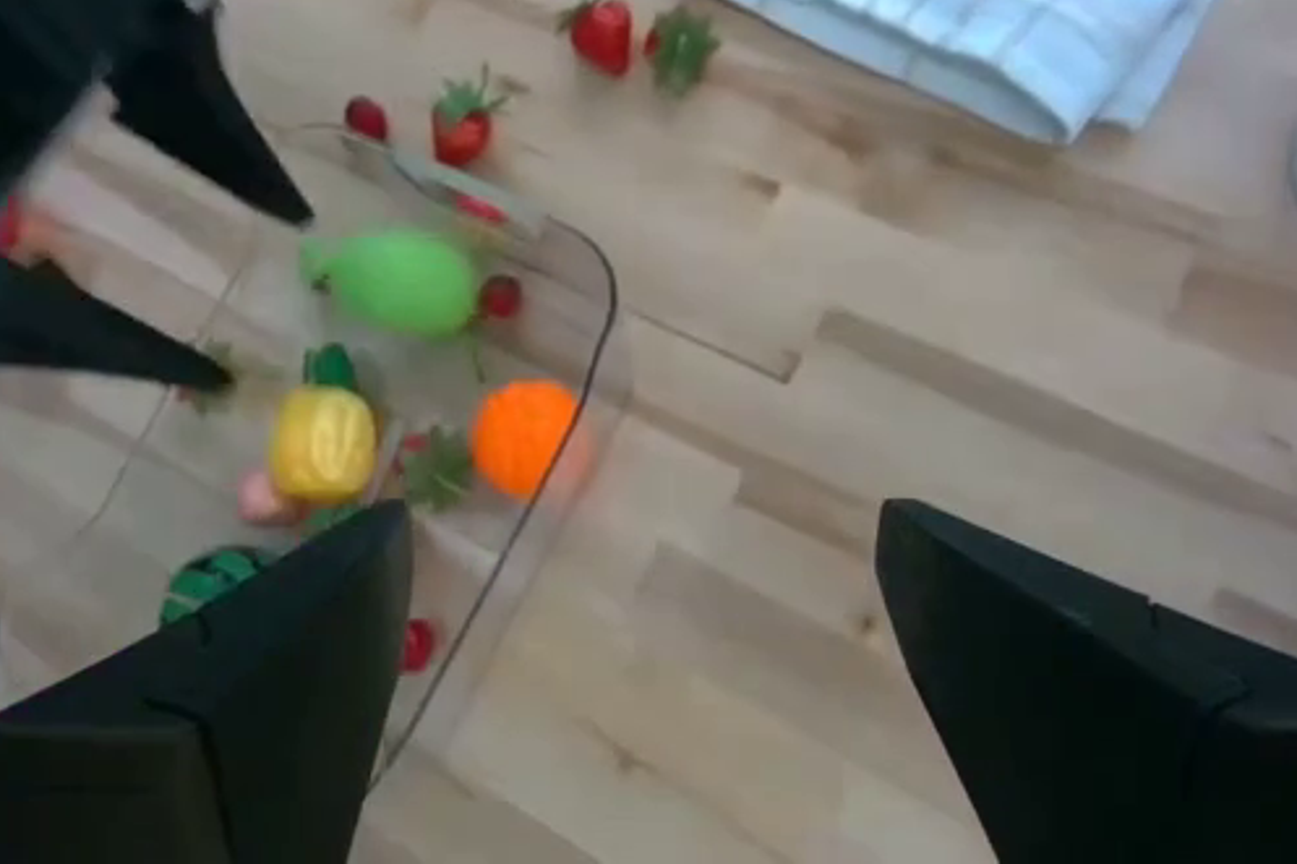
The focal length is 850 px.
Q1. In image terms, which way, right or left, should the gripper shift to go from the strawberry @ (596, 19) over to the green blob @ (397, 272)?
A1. left

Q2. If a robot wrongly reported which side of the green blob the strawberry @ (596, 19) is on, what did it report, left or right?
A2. left

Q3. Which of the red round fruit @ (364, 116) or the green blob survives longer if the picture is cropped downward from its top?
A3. the green blob

